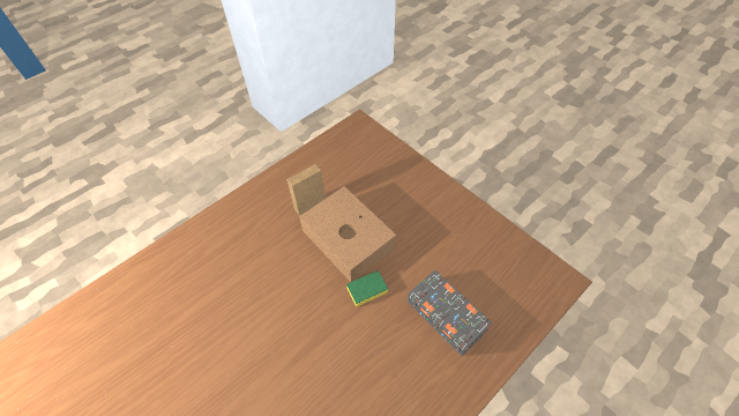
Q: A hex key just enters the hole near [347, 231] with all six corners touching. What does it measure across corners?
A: about 0.05 meters
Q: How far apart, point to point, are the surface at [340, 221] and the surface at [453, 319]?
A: about 0.37 meters
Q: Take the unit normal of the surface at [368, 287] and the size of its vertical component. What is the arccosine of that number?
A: about 0°
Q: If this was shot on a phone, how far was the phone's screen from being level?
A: about 35°
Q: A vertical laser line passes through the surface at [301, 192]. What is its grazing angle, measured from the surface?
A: about 0°
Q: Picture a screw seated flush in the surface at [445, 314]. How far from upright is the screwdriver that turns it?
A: about 0°
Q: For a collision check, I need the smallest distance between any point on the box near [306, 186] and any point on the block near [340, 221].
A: about 0.04 meters
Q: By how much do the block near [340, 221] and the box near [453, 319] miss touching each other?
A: about 0.13 meters
